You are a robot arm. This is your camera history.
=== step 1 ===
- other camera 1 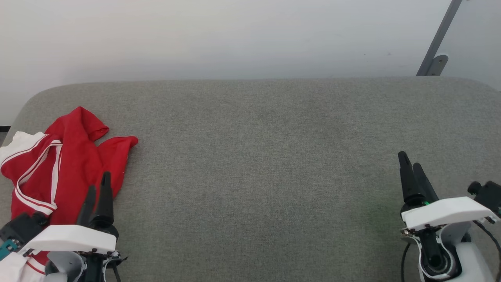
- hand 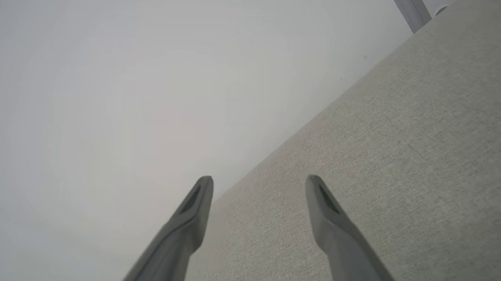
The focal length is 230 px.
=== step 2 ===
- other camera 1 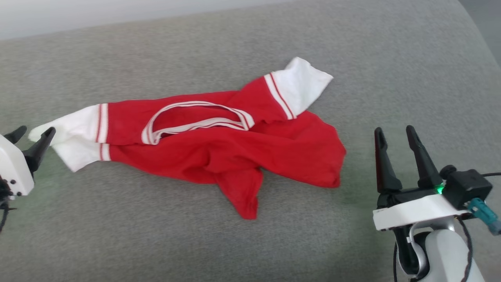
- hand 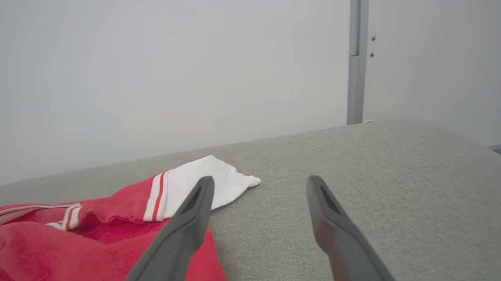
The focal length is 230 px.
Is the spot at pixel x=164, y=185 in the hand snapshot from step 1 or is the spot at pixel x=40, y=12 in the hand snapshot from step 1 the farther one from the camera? The spot at pixel x=164, y=185 in the hand snapshot from step 1.
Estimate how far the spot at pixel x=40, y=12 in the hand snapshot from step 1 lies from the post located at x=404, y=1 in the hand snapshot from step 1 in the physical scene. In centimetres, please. Approx. 77.3 centimetres.
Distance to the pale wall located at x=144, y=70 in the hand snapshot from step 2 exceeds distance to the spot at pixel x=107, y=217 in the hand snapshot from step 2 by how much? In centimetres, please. Approx. 27.4 centimetres.
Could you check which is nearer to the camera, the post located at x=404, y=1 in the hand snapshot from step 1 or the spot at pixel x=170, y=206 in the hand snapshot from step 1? The post located at x=404, y=1 in the hand snapshot from step 1.
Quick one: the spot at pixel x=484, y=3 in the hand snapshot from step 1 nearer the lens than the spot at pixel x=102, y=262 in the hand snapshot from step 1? Yes.
